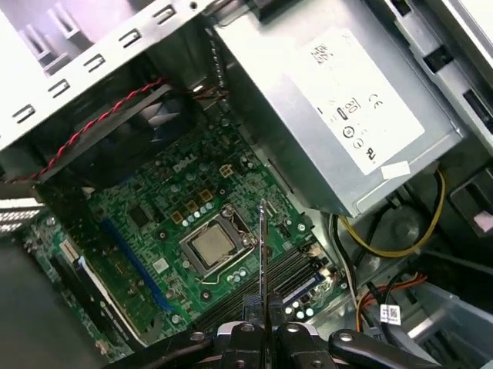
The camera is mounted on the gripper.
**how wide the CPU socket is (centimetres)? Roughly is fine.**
5 centimeters

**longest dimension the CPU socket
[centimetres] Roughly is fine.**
6 centimeters

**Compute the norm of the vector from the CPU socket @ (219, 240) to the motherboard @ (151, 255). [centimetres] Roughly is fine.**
7 centimeters

